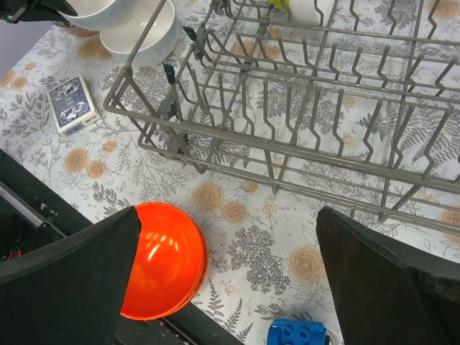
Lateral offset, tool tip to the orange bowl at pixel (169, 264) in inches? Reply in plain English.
2.4 inches to the left.
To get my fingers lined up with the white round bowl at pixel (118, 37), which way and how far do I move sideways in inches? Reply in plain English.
It comes to 6.5 inches to the left.
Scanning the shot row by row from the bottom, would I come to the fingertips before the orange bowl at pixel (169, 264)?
No.
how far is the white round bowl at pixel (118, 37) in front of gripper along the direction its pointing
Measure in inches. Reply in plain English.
Approximately 14.9 inches.
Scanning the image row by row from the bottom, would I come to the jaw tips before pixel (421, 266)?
No.
